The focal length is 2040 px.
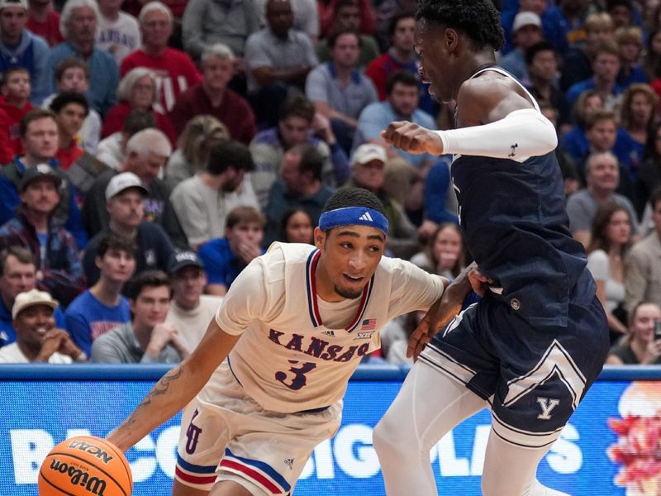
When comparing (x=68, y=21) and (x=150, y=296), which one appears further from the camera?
(x=68, y=21)

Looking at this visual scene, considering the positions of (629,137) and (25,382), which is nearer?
(25,382)

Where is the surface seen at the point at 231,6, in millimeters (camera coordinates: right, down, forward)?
(-925, -2264, 19131)

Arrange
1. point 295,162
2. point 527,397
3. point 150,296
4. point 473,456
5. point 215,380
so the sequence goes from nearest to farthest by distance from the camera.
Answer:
point 527,397 < point 215,380 < point 473,456 < point 150,296 < point 295,162

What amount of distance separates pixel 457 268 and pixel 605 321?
7029 mm

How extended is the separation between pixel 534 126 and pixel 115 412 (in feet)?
12.2

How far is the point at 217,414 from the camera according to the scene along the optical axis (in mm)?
8137

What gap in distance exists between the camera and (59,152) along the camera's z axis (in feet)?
49.6

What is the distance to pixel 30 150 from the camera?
14.1 m

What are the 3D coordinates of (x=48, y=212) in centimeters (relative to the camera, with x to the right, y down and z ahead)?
(-184, -23, 1332)

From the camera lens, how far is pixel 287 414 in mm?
8014

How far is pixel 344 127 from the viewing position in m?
18.2

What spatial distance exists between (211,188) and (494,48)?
310 inches

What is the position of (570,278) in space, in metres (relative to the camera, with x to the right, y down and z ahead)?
(0.83, 0.10, 7.06)

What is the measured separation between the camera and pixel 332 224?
7.37m

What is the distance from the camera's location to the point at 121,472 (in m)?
7.28

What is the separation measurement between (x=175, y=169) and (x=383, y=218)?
27.5 ft

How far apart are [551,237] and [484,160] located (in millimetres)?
368

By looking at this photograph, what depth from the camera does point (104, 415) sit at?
9531mm

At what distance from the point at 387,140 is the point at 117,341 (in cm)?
582

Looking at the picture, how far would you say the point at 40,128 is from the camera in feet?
46.0

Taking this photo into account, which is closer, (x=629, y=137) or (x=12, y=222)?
(x=12, y=222)

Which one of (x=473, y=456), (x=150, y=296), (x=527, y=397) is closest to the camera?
(x=527, y=397)
